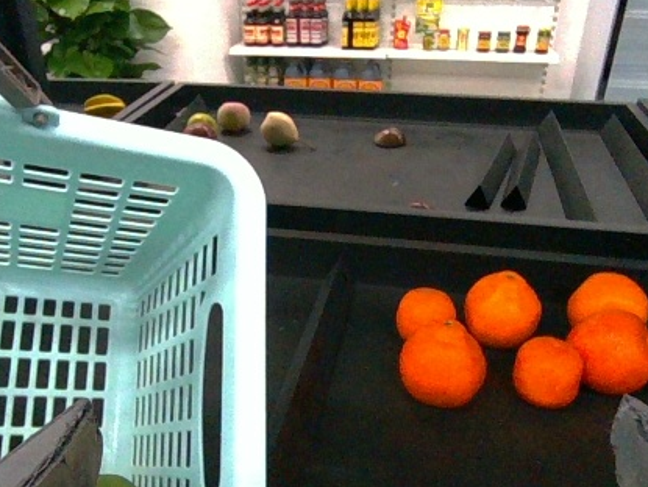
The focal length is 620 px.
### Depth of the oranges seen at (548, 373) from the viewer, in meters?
0.699

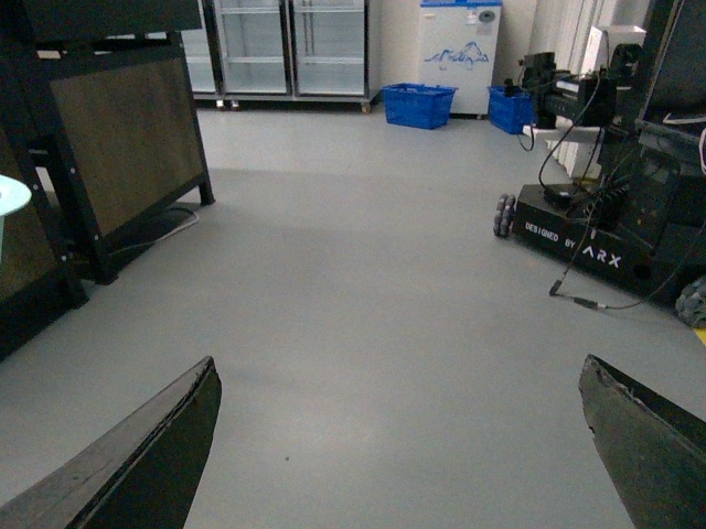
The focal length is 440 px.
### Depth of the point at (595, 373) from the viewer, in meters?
0.097

